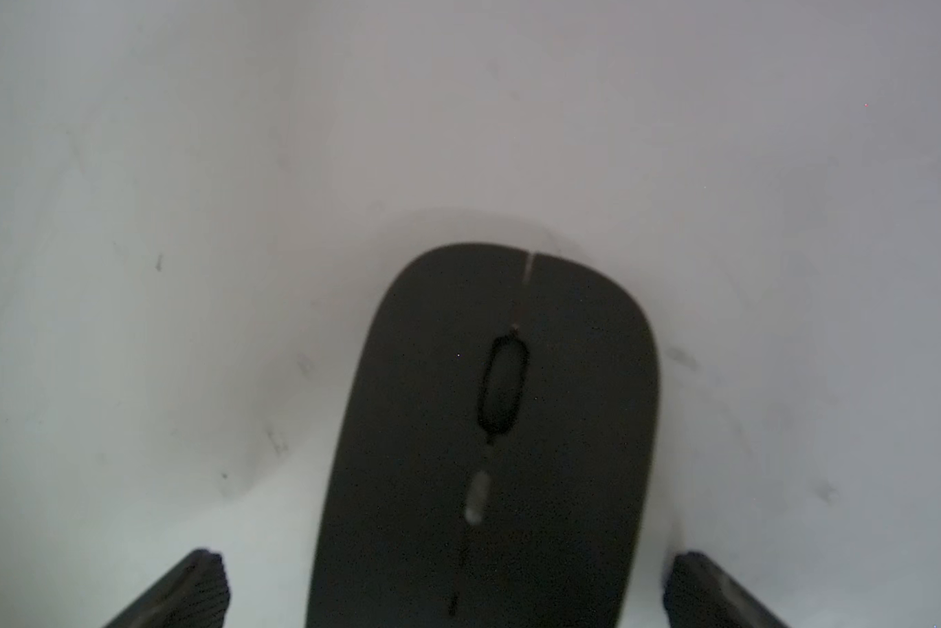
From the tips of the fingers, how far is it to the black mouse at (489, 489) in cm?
2.6 cm
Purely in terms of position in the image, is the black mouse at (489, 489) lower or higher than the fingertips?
higher
